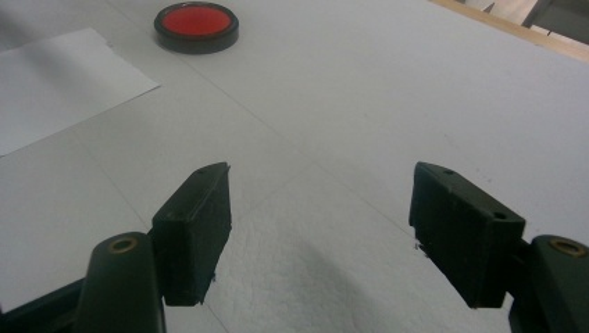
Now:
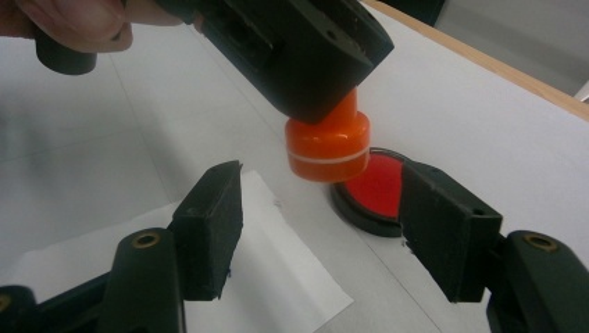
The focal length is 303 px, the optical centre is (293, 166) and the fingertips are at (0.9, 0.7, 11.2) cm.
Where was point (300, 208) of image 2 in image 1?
[128, 45]
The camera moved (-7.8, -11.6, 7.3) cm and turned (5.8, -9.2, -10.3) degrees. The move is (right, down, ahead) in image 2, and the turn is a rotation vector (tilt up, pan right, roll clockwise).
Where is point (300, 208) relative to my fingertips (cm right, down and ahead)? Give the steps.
Same point in image 1: (128, 45)
Lens distortion: small
With the camera's turn undone = (128, 45) rotated by (-5.8, 9.2, 10.3) degrees = (210, 65)
Disparity in y = 65 - 208 = -143 px
Pixels from centre = 65 - 166 = -101 px
Depth = (focal length · move down - pixels from centre · move ahead) / disparity = (303 · (-11.6) - (-101) · 7.3) / (-143) = (-3514.8 - (-737.3)) / (-143) = -2777.5 / (-143) = 19.4 cm
Right of the camera = (x - centre x) · depth / focal length = (300 - 293) · 19.4 / 303 = 0.4 cm
Down from the camera = (y - centre y) · depth / focal length = (208 - 166) · 19.4 / 303 = 2.7 cm
From the fingertips = (right, down, depth) - fingertips = (0.4, 2.7, 19.4) - (0.9, 0.7, 11.2) = (-0.5, 2.0, 8.2) cm
Between the fingers? no
